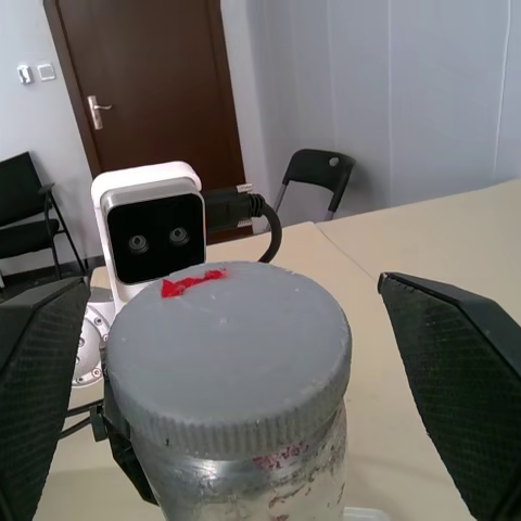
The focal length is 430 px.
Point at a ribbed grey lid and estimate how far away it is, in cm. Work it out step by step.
Pixel: (227, 369)
Endpoints: (109, 360), (350, 360)
Size in the image = 350 - 109 = 241 px
True size ≈ 4.2 cm
Depth = focal length · true size / size in the image = 430 · 4.2 / 241 = 7.5 cm
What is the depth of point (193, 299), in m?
0.088
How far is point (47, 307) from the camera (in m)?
0.080
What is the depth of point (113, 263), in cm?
18.3
